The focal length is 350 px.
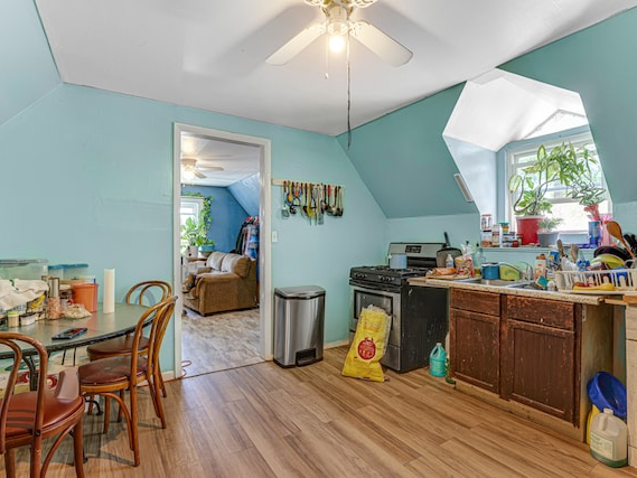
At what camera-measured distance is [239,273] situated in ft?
17.9

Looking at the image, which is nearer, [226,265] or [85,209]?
[85,209]

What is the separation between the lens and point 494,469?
5.87 feet

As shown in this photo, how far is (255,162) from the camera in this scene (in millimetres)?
5487

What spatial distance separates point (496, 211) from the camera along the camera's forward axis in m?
3.32

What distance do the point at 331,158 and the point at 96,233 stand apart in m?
2.38

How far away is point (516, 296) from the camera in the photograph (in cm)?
230

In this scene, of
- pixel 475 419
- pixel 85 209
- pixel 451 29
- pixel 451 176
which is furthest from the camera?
pixel 451 176

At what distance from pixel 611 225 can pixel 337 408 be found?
2.14 meters

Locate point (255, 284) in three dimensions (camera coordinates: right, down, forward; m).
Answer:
(-1.02, 0.75, 5.68)

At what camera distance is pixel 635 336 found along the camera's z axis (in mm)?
1800

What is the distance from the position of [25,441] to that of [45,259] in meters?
1.55

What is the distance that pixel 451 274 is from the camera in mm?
2996

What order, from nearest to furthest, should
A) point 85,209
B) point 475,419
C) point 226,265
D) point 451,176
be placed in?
point 475,419 < point 85,209 < point 451,176 < point 226,265

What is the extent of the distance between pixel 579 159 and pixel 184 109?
3.31 metres

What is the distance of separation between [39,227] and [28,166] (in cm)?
44

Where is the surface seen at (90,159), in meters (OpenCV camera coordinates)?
(-1.76, -0.61, 2.72)

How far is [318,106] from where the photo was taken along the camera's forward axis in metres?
3.09

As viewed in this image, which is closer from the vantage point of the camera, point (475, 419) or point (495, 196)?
point (475, 419)

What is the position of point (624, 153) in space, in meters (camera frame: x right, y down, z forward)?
(1.94, -0.54, 2.15)

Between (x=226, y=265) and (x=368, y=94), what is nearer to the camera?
(x=368, y=94)

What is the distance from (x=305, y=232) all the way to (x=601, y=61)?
2.67 metres

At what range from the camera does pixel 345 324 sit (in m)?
3.99
